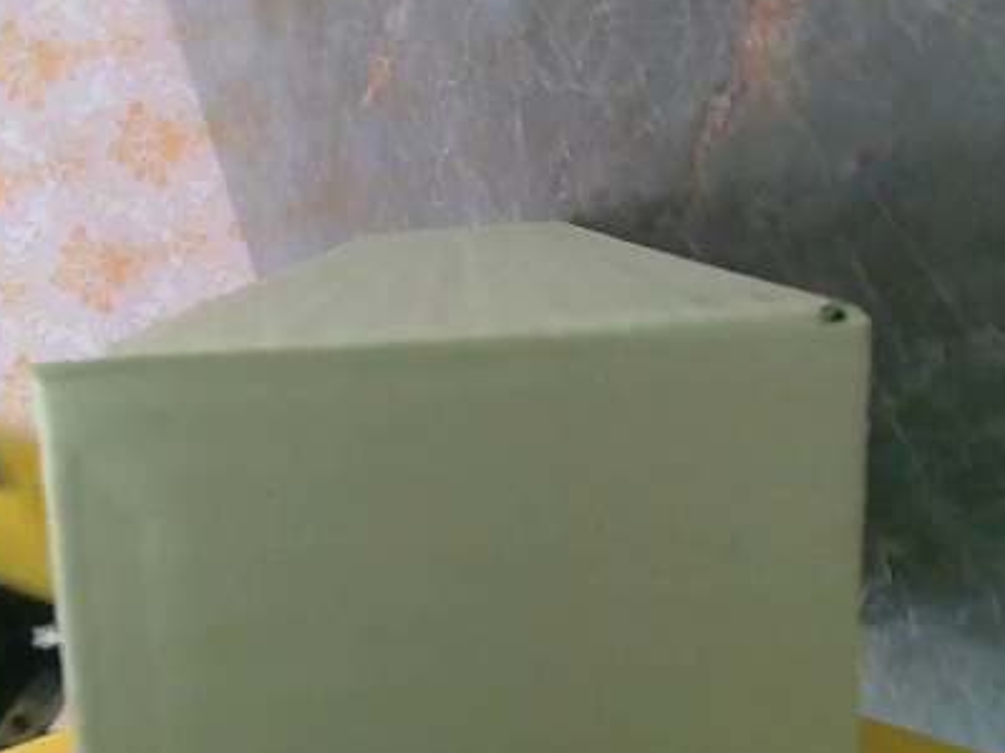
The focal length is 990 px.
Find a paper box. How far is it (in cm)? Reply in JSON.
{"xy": [457, 532], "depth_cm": 5.2}
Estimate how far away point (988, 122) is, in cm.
10.0
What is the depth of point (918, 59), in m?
0.10
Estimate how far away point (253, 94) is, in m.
0.45
